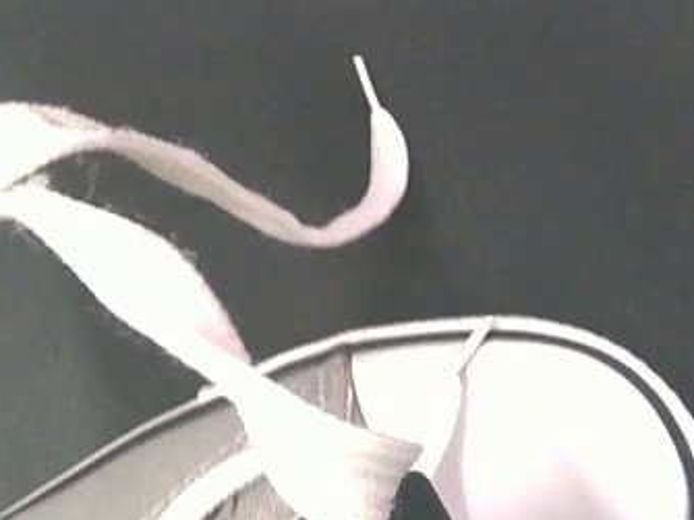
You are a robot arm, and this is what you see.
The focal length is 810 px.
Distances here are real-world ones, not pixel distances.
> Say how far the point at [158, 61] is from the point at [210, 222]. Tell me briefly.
Straight line: 5.9 centimetres.
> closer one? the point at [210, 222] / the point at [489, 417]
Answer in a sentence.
The point at [489, 417] is closest.
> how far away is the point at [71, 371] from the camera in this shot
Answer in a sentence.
The point at [71, 371] sits about 19.7 centimetres away.
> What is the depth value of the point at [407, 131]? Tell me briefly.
About 22.4 centimetres.
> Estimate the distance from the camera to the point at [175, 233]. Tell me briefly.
21.3 centimetres, roughly.
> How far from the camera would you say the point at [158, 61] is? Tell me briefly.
Somewhere near 23.9 centimetres.
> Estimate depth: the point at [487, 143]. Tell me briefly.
Depth: 22.1 centimetres.
